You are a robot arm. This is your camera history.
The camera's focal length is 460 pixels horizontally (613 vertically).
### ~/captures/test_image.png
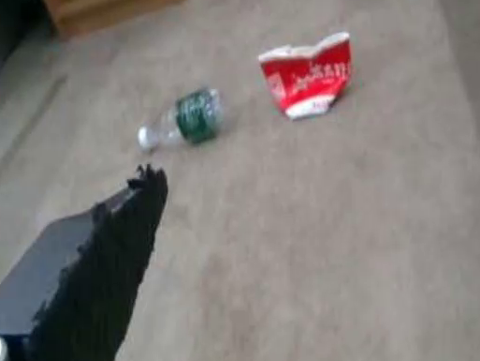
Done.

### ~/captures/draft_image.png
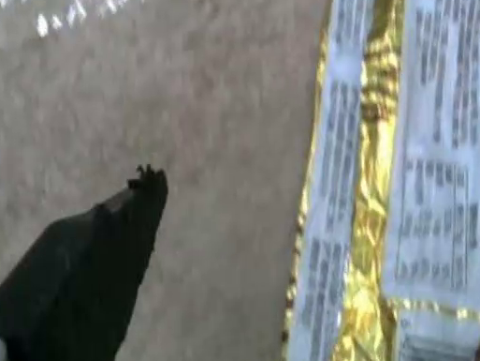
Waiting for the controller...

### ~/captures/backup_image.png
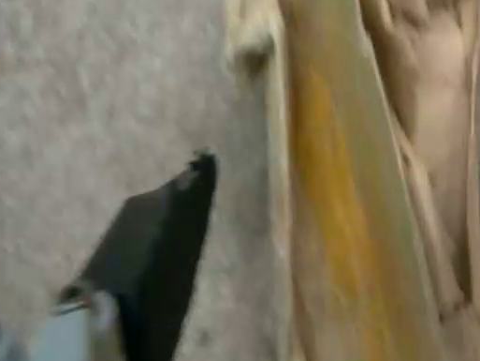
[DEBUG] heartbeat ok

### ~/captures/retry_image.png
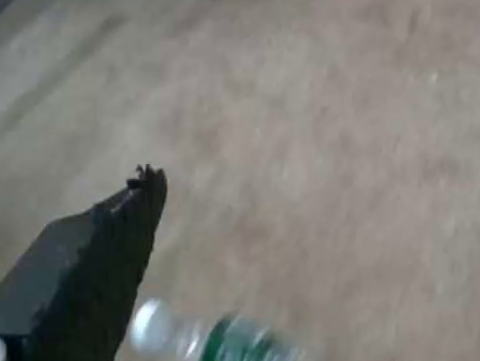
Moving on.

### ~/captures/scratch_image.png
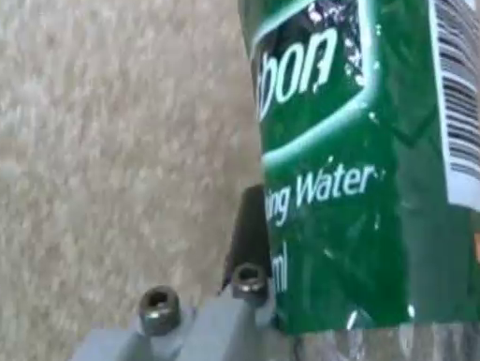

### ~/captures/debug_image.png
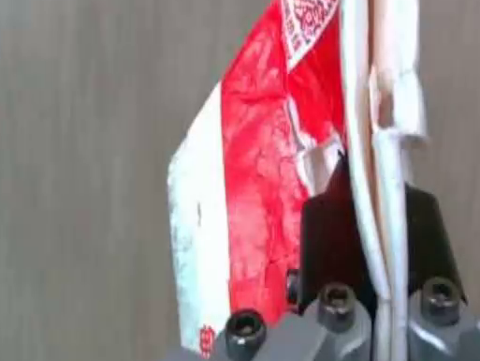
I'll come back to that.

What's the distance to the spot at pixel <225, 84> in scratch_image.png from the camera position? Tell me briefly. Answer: Roughly 15.0 cm.
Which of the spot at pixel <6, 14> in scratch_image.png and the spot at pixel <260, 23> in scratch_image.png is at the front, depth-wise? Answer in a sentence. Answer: That's the spot at pixel <260, 23> in scratch_image.png.
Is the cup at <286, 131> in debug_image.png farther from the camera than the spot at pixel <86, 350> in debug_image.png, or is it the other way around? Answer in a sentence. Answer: The spot at pixel <86, 350> in debug_image.png lies farther out.
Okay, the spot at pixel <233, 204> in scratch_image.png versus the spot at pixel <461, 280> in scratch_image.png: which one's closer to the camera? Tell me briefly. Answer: Going with the spot at pixel <461, 280> in scratch_image.png.
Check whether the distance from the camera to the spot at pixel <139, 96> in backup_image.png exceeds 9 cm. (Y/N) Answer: Y
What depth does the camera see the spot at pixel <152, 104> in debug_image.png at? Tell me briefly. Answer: Roughly 22.5 cm.
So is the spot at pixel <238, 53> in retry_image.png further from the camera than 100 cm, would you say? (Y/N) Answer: N
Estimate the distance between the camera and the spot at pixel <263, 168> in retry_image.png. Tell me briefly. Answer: 56.1 cm from the camera.
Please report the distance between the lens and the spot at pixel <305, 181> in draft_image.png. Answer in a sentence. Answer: The camera is 14.8 cm from the spot at pixel <305, 181> in draft_image.png.
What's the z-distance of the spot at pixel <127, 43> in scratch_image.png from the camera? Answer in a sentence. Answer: The camera is 15.7 cm from the spot at pixel <127, 43> in scratch_image.png.
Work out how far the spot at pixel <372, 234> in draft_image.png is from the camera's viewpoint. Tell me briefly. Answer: Looks like 13.6 cm.
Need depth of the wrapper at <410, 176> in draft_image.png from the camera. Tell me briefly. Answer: About 13.8 cm.
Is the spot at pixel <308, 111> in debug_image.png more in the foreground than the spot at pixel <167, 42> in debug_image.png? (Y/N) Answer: Y
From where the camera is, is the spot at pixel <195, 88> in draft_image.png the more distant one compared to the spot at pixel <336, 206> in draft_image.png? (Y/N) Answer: Y
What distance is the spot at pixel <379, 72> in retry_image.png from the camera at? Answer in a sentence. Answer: That's 62.7 cm.
